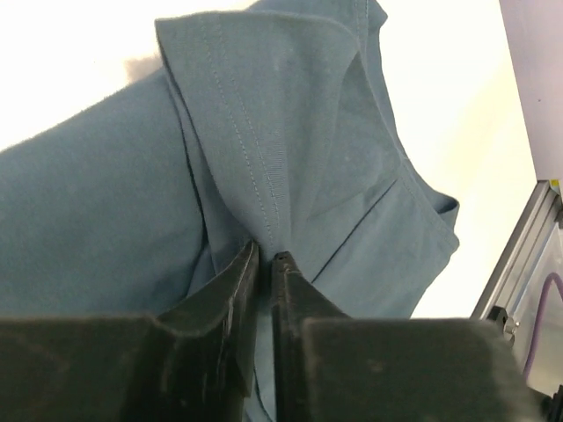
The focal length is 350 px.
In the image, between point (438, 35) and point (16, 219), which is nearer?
point (16, 219)

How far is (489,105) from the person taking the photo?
33.4cm

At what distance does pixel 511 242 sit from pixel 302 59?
15.03 inches

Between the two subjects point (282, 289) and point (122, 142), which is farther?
point (122, 142)

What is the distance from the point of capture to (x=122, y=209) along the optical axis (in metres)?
0.121

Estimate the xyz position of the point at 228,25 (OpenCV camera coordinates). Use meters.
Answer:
(-0.021, -0.071, 0.128)

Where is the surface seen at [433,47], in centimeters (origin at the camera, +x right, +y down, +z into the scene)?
(11.5, -12.9, 26.3)

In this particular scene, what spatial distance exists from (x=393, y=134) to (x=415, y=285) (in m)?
0.115

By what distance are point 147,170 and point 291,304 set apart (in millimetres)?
75

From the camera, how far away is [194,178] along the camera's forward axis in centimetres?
13.8

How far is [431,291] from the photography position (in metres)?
0.295

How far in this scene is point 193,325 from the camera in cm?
7.0

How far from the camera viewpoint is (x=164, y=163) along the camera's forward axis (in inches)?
5.05

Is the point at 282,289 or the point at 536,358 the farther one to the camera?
the point at 536,358

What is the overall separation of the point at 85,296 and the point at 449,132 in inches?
11.30

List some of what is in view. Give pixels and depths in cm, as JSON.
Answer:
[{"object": "grey-teal t-shirt", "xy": [89, 202], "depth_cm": 11.3}]

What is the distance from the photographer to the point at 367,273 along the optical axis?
0.752ft

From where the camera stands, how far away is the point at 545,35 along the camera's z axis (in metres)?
0.352
